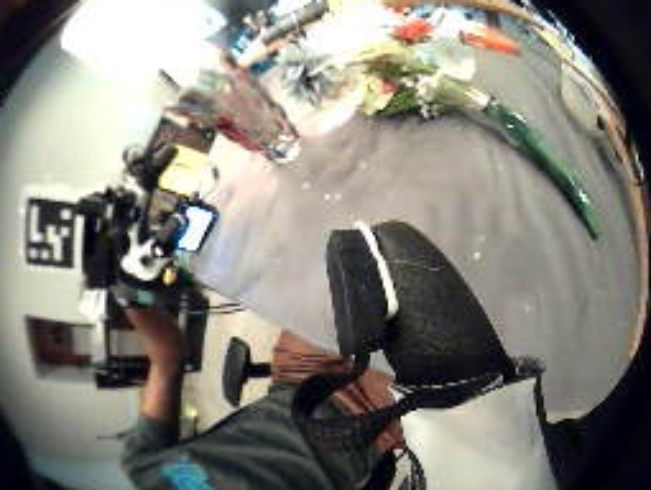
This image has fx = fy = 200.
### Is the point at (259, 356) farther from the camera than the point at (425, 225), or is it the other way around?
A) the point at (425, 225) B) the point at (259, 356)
B)

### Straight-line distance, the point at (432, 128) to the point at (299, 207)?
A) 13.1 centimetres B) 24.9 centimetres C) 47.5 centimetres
B)

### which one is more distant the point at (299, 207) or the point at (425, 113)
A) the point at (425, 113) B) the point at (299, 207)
B)

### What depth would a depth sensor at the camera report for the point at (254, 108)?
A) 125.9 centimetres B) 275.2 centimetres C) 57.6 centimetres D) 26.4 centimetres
D)

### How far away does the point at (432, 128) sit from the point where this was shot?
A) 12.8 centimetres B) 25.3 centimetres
B)

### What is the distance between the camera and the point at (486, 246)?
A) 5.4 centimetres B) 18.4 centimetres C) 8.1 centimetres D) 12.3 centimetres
B)

